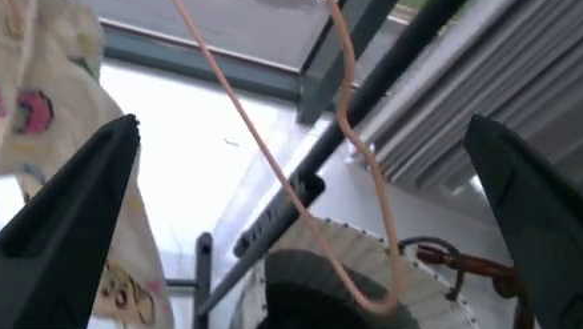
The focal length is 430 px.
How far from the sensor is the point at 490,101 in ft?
3.842

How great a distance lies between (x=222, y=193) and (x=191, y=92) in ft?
1.112

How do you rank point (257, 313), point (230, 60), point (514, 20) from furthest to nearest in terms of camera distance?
point (230, 60)
point (514, 20)
point (257, 313)

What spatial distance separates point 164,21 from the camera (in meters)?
1.225

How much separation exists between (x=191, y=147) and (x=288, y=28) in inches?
18.03

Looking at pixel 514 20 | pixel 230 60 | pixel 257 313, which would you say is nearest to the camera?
pixel 257 313

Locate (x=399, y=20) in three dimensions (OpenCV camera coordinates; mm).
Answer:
(307, -411, 1225)

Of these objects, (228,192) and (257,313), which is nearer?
(257,313)

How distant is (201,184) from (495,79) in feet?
2.682

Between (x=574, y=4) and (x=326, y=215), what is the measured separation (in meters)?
0.794

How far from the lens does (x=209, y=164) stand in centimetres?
121.7

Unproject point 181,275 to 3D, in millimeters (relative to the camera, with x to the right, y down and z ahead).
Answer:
(-272, 271, 1066)

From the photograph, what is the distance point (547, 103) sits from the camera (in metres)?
1.181

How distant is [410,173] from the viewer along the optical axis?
4.605 feet

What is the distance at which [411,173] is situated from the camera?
1402 millimetres

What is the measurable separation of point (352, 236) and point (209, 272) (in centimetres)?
40.7

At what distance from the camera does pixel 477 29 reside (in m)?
1.025

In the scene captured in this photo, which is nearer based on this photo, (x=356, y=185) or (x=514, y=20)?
(x=514, y=20)

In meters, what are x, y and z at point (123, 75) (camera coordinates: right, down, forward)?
(-0.497, -0.263, 1.230)

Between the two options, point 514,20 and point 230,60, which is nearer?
point 514,20

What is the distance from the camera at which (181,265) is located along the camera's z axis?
107.4 cm

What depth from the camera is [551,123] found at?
1.252 metres

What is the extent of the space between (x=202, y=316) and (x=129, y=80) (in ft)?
2.269
